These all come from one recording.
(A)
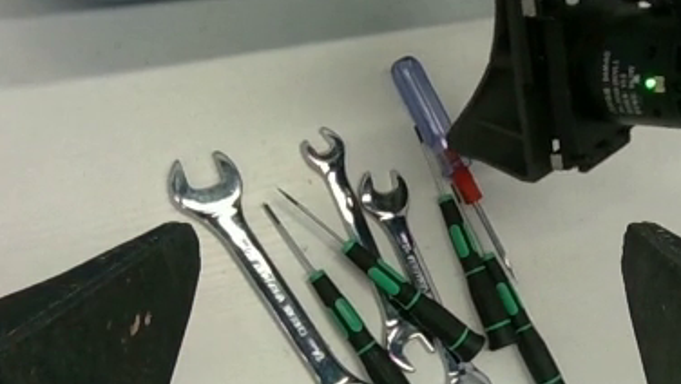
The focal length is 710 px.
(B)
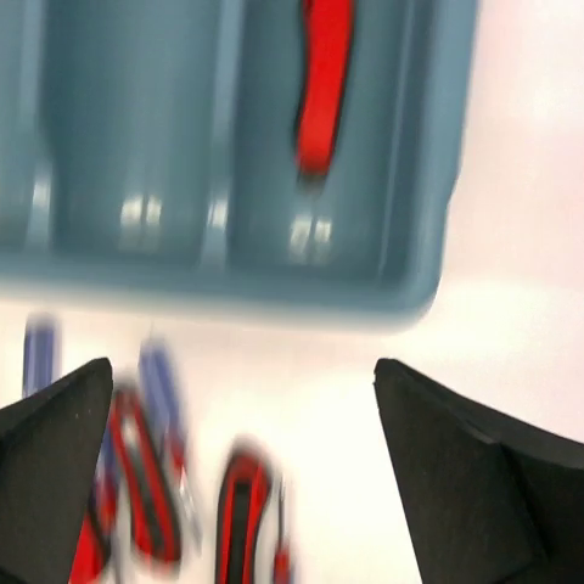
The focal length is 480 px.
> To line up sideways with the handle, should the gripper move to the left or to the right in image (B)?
Left.
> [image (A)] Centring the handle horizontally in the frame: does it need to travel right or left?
Left.
